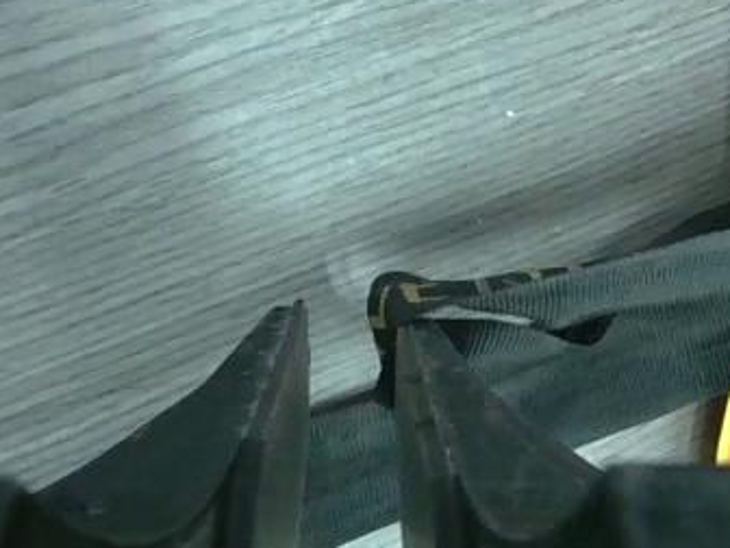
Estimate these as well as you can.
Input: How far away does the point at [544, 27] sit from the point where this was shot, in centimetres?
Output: 17.8 cm.
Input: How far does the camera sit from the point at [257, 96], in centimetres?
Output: 15.8 cm.
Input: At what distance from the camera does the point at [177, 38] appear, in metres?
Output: 0.151 m.
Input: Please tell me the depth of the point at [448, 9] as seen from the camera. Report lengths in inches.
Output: 6.7 in.
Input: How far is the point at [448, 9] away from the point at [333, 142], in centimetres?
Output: 3.3 cm.
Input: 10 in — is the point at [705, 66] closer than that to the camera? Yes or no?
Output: Yes.
